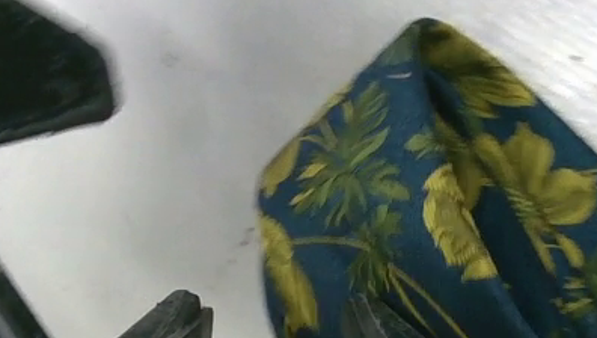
The surface at <73, 125> further away than the surface at <220, 184>?
nope
Roughly how far is the surface at <172, 230> from the surface at <344, 304> in the actual scene? Round it.
13 cm
The surface at <344, 304> vs the surface at <127, 18>: is the first one farther from the camera?
nope
Depth estimate for the surface at <492, 305>, please. Round it.
13 cm
